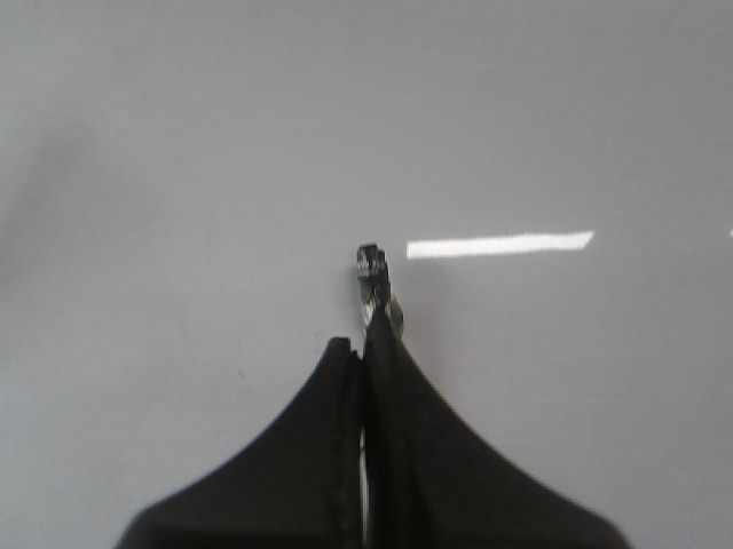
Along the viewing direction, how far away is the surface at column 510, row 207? Estimated at 40.5 cm.
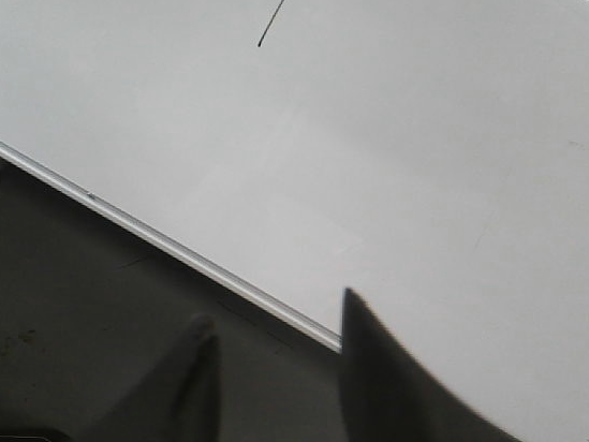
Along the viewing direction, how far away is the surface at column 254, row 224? Estimated at 48.7 cm.
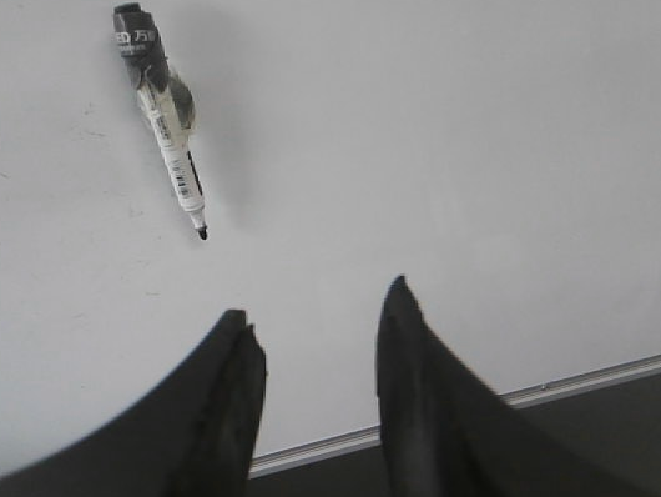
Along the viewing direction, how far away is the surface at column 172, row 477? Estimated at 6.5 cm.
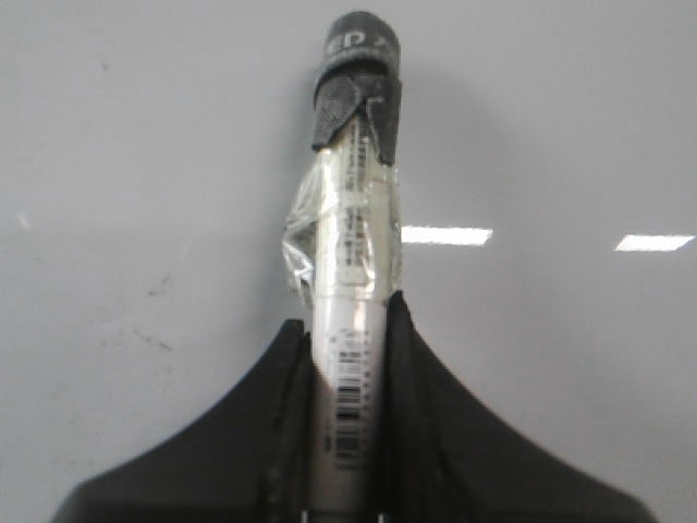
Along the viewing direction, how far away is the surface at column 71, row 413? Estimated at 13.8 cm.
